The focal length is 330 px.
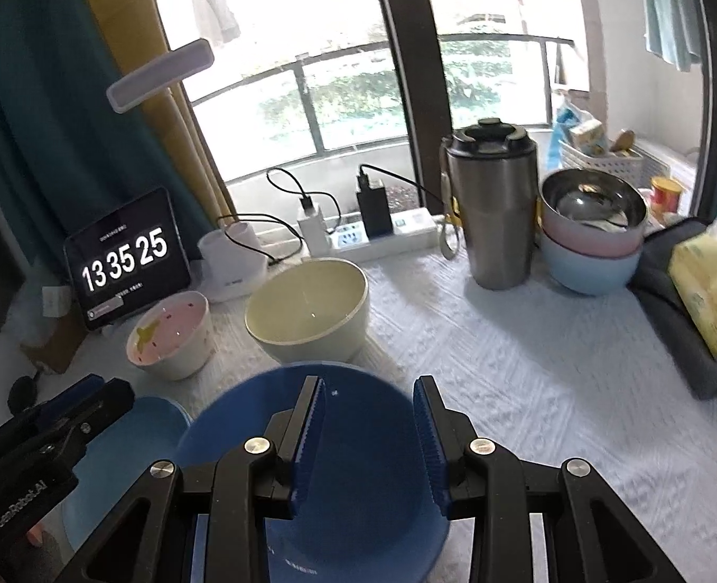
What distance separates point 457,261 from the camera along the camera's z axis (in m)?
0.387

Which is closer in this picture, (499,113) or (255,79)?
(255,79)

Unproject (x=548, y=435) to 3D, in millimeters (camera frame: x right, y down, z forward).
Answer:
(141, 107, 195)

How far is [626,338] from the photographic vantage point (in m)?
0.229

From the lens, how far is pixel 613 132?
4.825 ft

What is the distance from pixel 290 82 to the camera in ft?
5.140

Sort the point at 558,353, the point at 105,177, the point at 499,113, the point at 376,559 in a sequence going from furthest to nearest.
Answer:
the point at 499,113 → the point at 105,177 → the point at 558,353 → the point at 376,559

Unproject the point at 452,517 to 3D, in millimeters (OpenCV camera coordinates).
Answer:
(23, 56, 64)

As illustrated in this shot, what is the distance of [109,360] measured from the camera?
384 mm

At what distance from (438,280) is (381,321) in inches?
3.36

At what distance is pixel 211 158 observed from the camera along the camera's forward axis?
1.471 ft

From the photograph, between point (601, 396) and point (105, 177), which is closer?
point (601, 396)

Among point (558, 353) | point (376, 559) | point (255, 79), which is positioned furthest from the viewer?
point (255, 79)

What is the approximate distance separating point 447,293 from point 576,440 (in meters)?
0.208

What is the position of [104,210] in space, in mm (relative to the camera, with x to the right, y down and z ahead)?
(-452, -147, 435)

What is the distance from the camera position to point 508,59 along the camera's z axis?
4.789 feet

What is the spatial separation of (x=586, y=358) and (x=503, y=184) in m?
0.171

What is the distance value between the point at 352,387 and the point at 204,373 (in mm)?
225

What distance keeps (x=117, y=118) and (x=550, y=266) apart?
0.596 meters

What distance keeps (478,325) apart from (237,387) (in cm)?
22.3

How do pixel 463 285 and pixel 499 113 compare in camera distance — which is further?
pixel 499 113

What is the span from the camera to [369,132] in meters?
1.791

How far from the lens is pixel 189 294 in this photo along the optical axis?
1.209 feet
